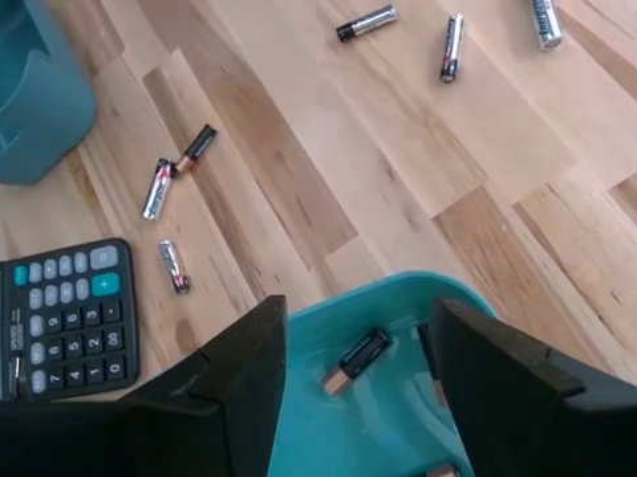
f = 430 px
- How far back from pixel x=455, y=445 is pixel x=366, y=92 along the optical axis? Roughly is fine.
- about 55 millimeters
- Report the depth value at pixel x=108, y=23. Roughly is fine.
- about 410 millimeters
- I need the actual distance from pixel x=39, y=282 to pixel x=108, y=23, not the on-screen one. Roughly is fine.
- about 250 millimeters
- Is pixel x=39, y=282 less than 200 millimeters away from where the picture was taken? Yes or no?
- no
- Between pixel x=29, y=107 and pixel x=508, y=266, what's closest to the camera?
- pixel x=508, y=266
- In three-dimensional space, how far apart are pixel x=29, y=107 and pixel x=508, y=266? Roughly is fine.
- about 364 millimeters
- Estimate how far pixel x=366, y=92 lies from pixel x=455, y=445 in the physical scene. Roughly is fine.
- about 239 millimeters
